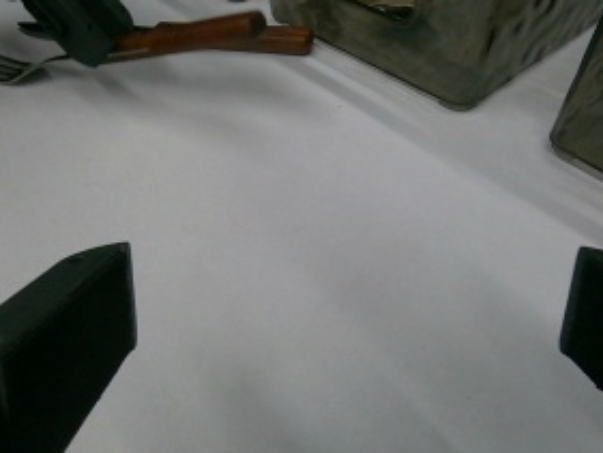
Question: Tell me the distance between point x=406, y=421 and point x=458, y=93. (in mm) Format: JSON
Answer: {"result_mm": 148}

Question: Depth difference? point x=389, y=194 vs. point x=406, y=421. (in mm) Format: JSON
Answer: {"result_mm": 57}

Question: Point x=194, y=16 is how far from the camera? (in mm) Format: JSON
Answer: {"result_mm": 304}

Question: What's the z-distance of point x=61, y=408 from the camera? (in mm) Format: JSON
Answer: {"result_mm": 66}

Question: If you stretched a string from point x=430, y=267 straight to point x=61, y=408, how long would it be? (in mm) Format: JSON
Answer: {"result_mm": 127}

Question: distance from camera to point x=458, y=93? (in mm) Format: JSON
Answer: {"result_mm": 213}

